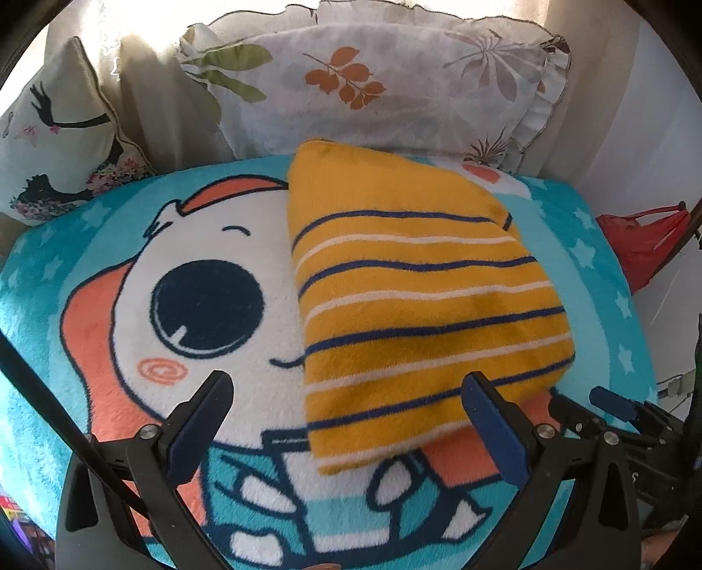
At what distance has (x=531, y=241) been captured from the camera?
26.4 cm

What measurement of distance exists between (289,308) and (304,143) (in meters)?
0.166

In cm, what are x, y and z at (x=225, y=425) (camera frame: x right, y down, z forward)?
(-8.6, 9.3, 16.1)

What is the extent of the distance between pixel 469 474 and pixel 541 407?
92mm

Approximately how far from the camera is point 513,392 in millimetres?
147

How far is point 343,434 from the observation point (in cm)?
12.5

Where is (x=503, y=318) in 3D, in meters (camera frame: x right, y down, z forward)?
(0.105, 0.016, 0.159)

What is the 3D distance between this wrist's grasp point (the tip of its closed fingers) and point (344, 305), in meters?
0.032

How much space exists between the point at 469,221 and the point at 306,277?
0.132 m

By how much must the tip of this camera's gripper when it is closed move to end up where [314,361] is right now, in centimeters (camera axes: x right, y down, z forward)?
(-1.7, 0.1, 1.2)

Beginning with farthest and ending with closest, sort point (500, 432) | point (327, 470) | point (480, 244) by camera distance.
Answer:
1. point (480, 244)
2. point (327, 470)
3. point (500, 432)

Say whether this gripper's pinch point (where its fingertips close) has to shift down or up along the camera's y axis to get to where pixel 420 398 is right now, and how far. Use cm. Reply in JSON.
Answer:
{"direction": "down", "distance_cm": 2.2}

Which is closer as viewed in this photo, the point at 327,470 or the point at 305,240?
the point at 327,470

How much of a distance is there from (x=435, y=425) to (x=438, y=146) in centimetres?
33.0

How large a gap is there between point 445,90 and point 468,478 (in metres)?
0.379

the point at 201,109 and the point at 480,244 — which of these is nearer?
the point at 480,244

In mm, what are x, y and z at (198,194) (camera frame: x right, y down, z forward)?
(-176, -119, 269)

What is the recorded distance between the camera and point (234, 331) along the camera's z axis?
0.196 meters

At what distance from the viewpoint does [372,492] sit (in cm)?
14.7

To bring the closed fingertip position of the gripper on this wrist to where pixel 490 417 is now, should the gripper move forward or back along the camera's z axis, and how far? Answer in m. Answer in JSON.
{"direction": "back", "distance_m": 0.050}

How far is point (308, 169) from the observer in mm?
208

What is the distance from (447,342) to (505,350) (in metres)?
0.047

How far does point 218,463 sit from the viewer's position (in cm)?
14.6

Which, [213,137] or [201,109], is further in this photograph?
[213,137]

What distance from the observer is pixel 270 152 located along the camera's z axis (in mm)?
314

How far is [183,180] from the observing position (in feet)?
0.924

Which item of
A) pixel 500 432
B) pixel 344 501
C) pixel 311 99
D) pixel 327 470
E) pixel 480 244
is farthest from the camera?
pixel 311 99
